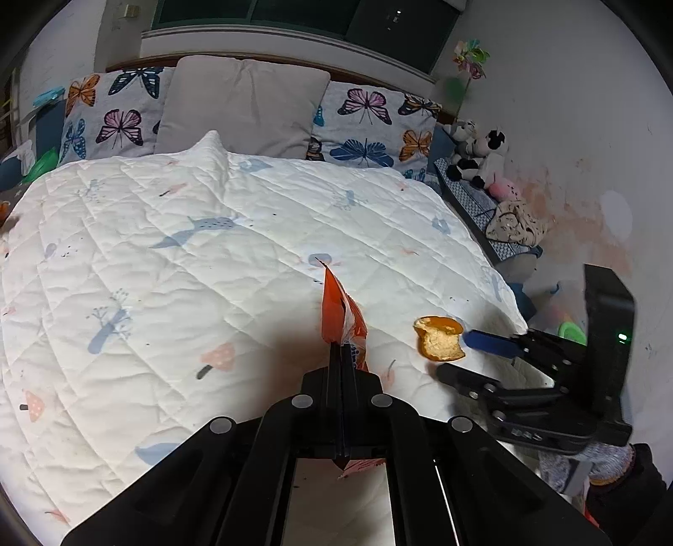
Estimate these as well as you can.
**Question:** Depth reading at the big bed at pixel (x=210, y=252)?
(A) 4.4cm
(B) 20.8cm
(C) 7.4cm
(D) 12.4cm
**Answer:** B

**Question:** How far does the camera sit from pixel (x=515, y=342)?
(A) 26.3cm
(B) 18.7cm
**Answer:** B

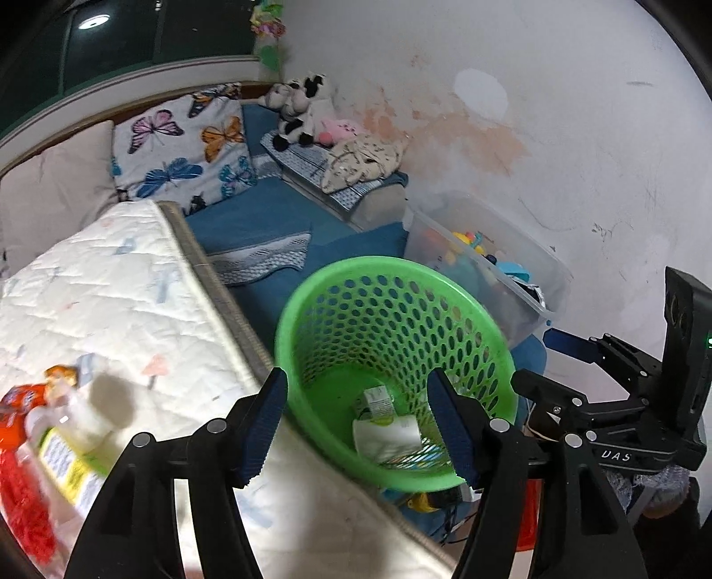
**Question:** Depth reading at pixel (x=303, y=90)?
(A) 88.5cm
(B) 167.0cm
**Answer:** A

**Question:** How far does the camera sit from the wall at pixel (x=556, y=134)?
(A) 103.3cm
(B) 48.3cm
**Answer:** B

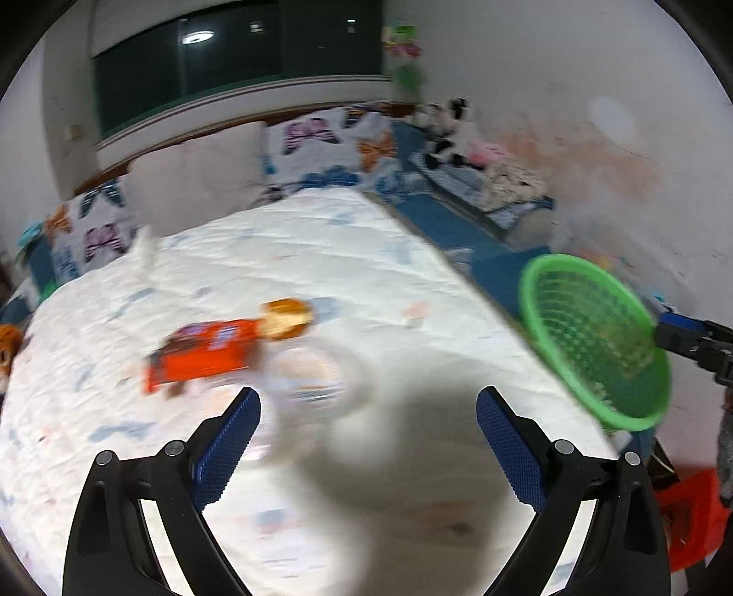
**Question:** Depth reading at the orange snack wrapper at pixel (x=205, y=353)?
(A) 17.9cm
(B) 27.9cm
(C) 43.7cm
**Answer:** A

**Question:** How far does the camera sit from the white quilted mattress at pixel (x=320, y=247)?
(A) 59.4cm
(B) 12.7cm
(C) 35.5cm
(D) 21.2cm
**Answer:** C

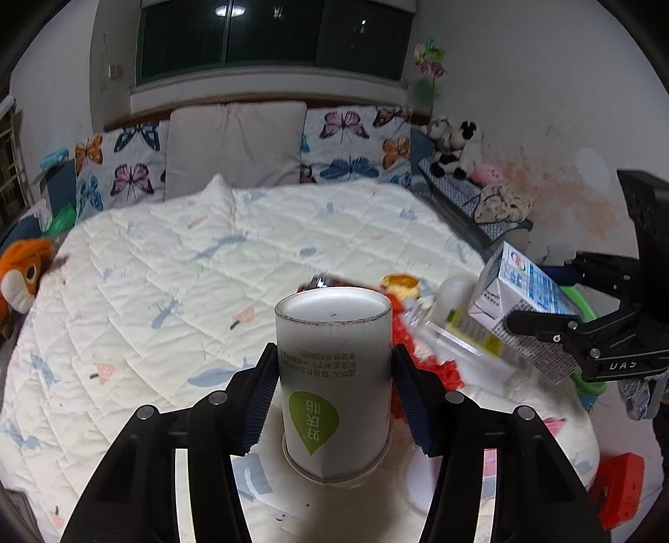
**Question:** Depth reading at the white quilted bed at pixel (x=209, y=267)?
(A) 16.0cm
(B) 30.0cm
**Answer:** B

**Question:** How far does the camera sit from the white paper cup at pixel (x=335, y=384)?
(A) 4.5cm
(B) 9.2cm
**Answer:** B

